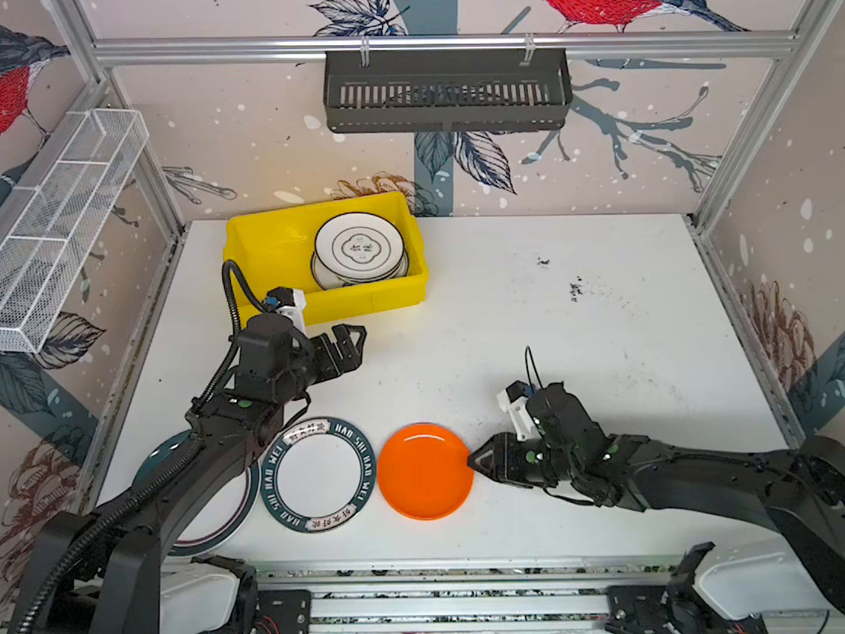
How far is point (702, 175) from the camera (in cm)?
121.6
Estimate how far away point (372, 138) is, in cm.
114.9
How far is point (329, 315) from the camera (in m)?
1.10
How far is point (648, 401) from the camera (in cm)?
97.8
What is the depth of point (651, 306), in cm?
110.2
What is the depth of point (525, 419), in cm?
94.3
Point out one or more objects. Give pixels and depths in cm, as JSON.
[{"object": "cream plate", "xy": [328, 278], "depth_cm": 110.7}, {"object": "white plate black clover pattern", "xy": [355, 244], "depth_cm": 112.9}, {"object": "orange plate", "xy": [420, 475], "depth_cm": 86.7}, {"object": "black hanging basket", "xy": [446, 91], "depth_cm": 108.7}, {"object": "white plate green lettered rim", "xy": [321, 464], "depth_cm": 89.0}]
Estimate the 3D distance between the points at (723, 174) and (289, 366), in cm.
99.5
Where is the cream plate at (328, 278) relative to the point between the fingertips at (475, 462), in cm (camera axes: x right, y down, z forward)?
-26.5, -28.3, 24.6
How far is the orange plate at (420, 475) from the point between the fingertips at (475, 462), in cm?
8.7
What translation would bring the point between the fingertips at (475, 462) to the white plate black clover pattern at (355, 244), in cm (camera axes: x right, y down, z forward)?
-21.3, -35.1, 26.9
